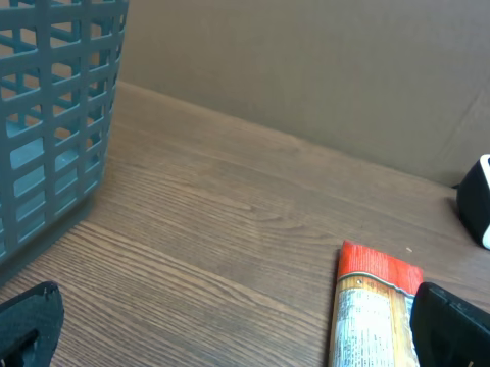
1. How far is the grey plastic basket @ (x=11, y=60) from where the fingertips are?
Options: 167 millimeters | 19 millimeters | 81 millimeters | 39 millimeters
167 millimeters
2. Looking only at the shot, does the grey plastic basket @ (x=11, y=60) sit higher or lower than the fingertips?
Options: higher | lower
higher
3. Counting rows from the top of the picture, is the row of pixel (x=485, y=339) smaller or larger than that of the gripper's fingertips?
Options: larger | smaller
larger
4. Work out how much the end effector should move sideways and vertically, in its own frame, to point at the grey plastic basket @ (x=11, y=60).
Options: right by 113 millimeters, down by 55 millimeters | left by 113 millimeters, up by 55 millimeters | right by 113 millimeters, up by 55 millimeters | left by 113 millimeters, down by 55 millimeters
left by 113 millimeters, up by 55 millimeters
